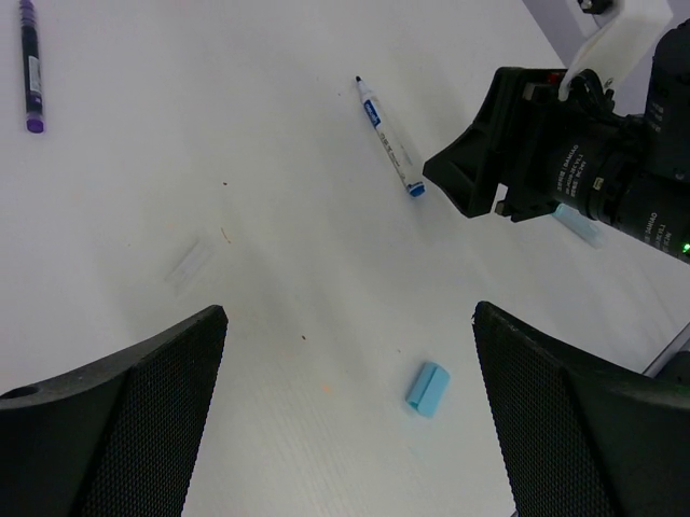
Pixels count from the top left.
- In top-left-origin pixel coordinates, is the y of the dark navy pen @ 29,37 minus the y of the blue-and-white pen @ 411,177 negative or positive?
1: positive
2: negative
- 2: negative
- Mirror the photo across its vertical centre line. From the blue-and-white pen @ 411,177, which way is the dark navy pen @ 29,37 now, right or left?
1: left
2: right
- 2: right
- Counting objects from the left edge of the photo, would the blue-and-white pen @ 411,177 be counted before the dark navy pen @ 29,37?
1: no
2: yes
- 1: no
